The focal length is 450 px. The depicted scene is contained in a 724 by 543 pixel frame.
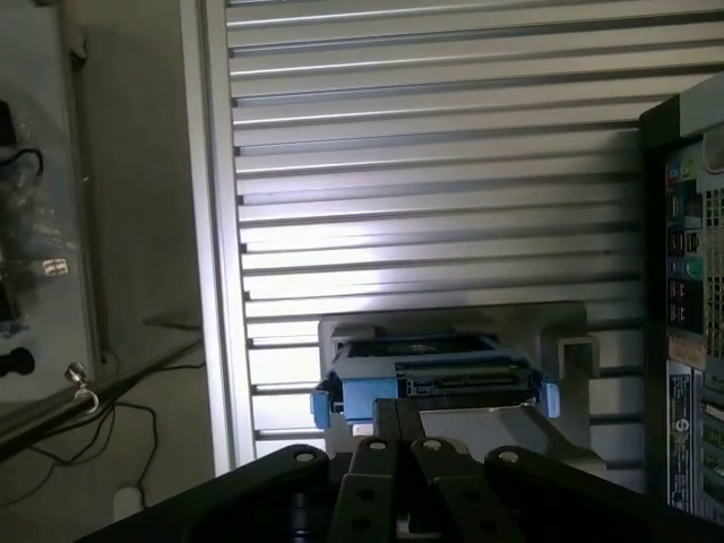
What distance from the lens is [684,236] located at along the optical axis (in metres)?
0.31

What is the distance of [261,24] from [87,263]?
3.157ft

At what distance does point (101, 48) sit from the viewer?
1.18m

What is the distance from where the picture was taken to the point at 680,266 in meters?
0.32

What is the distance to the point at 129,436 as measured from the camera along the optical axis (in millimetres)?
1245

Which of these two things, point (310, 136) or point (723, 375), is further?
point (310, 136)

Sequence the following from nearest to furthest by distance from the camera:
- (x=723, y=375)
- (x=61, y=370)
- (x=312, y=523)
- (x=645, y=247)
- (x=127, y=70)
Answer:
(x=312, y=523), (x=723, y=375), (x=645, y=247), (x=61, y=370), (x=127, y=70)

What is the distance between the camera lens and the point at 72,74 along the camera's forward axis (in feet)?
3.88

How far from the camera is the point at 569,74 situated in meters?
0.35

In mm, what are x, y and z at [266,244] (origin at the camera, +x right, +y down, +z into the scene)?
(-79, -26, 371)

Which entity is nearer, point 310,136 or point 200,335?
point 310,136

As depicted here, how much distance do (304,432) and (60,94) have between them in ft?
3.60

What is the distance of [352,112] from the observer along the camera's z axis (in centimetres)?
36.0

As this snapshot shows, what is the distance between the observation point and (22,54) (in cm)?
104.3

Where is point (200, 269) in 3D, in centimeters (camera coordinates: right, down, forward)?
(-13.4, -0.6, 37.2)

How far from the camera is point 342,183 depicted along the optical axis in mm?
363

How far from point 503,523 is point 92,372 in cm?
122.4

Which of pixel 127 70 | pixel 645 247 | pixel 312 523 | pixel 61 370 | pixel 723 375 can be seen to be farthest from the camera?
pixel 127 70

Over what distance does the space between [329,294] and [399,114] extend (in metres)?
0.16

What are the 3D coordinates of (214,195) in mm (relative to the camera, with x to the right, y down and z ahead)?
(-124, -69, 376)

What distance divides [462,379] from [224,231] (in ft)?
0.79

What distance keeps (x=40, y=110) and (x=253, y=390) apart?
1066mm
